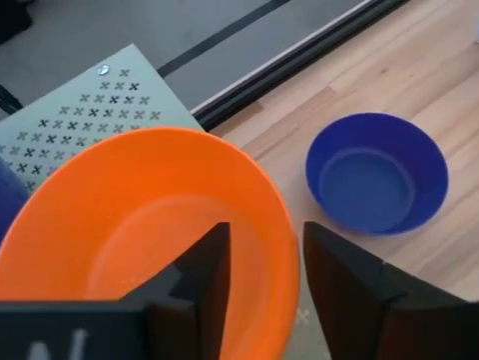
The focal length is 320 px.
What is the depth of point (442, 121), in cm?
34.6
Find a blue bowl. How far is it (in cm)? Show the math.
Pixel: (375, 163)
Edge pixels: (377, 113), (377, 234)
Size in pixels = 234 - 113 = 121 px
Actual size ≈ 11.5 cm
Distance from the camera = focal length * actual size / size in pixels = 320 * 11.5 / 121 = 30.4 cm
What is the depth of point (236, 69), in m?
1.644
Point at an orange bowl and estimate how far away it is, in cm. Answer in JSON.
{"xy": [132, 201], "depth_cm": 16.5}
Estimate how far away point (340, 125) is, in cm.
31.6
